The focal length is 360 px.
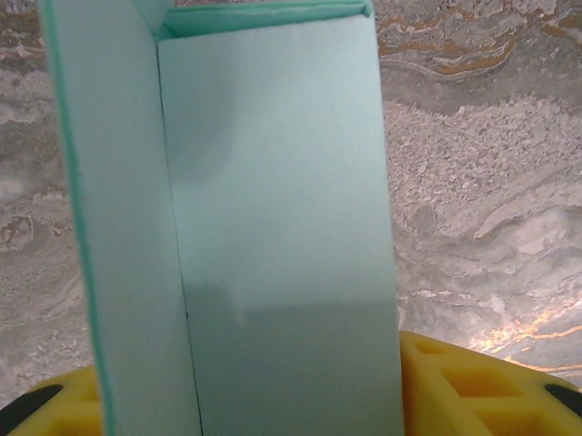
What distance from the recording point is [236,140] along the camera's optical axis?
6.5 cm

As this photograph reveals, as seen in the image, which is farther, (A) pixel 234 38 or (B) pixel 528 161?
(B) pixel 528 161

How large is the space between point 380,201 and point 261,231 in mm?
23

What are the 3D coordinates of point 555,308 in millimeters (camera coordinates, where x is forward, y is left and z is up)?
(160, -118, -41)

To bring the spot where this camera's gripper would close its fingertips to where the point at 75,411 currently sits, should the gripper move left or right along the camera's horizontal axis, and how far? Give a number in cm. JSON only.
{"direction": "left", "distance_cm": 3.7}

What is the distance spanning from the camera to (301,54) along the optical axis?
6.3 cm

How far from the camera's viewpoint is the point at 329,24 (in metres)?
0.063

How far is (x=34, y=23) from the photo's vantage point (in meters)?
0.178

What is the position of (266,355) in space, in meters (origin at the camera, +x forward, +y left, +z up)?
(0.069, 0.006, -0.026)

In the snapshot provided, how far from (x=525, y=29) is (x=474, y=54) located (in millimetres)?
22

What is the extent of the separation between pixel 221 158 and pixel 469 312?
0.486ft

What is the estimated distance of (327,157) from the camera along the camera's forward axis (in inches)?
2.57

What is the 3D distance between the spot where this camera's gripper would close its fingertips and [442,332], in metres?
0.103

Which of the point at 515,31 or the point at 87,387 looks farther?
the point at 515,31

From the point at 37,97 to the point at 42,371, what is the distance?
15.2cm

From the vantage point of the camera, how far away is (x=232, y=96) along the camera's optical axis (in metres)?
0.064

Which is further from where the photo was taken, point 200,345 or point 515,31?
point 515,31

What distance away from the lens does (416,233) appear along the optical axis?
0.165 meters

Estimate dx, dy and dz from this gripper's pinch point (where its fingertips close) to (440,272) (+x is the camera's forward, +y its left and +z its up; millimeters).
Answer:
(72, -66, 10)

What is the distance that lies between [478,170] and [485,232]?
28 mm

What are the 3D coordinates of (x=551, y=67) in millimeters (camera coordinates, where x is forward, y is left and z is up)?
(149, -108, 64)

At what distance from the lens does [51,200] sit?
188 millimetres

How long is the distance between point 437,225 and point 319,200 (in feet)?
0.376

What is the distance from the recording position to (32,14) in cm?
17.8

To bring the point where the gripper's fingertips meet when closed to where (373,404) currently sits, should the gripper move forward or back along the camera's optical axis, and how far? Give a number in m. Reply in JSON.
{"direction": "back", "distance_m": 0.023}
